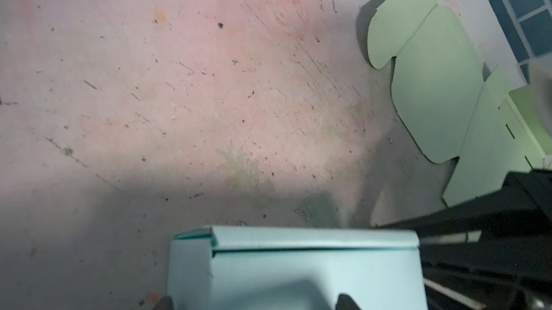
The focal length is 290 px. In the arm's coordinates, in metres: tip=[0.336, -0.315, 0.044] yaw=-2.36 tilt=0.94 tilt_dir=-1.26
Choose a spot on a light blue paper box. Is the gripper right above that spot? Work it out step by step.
Light blue paper box: pixel (257, 283)
Spot straight below the gripper: (250, 309)
Error right in the picture ≈ -0.003 m
Error up in the picture ≈ 0.008 m
Picture right, in the arm's axes = (cos(yaw), sin(yaw)) = (cos(-2.36), sin(-2.36)) = (-0.710, -0.704)
Picture up, in the arm's axes = (-sin(yaw), cos(yaw)) = (0.704, -0.710)
Move = error right × picture right + error up × picture up = -0.003 × (-0.710, -0.704) + 0.008 × (0.704, -0.710) = (0.008, -0.004) m
Goal = tip + move = (0.336, -0.315) + (0.008, -0.004) = (0.344, -0.319) m
Distance to move = √(0.008² + (-0.004)²) = 0.009 m
Lined up (within 0.02 m)? 0.009 < 0.02, so yes
